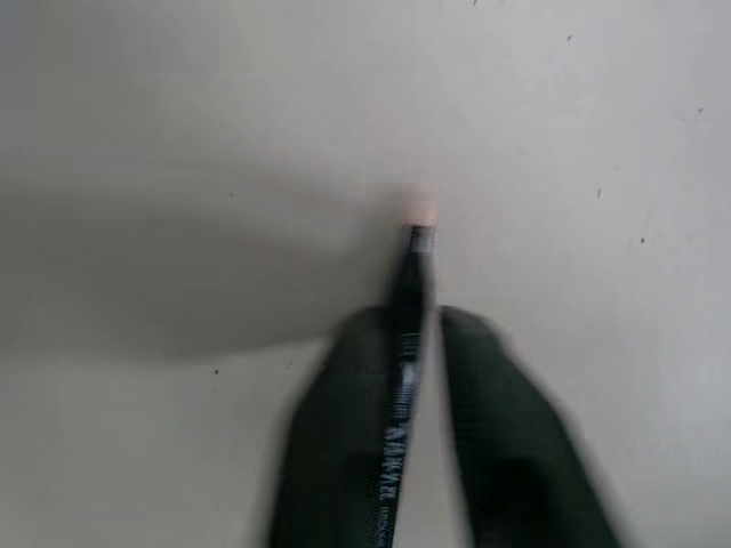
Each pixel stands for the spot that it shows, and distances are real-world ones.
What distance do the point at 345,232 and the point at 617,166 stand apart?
69 millimetres

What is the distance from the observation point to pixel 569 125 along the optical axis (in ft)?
0.334

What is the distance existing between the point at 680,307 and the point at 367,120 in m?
0.106

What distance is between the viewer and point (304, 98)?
8.9cm

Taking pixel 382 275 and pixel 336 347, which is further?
pixel 382 275

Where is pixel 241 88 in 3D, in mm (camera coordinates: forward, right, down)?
(86, -24, -37)

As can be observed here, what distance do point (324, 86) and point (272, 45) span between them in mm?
12

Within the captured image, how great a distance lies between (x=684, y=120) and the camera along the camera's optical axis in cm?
10.8

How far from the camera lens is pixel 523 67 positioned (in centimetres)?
9.5

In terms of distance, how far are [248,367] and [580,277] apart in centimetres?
8.7

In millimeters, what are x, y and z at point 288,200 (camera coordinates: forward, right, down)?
(95, -16, -17)

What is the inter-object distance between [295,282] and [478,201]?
45mm

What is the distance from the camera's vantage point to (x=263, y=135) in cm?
8.9

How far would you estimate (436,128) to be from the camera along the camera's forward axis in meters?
0.096

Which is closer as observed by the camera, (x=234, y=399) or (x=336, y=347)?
(x=336, y=347)

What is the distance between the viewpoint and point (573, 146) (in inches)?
4.10

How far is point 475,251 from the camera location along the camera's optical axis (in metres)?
0.106

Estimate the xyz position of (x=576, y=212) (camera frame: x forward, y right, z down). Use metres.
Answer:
(0.110, 0.053, -0.017)

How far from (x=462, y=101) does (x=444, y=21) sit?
1.6cm

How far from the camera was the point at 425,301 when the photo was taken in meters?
0.103
